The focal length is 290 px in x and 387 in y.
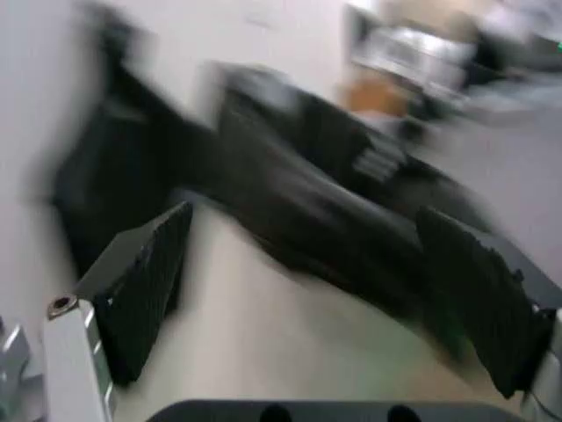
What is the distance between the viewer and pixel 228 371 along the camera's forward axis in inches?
20.04

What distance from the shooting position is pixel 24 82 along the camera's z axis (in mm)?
331
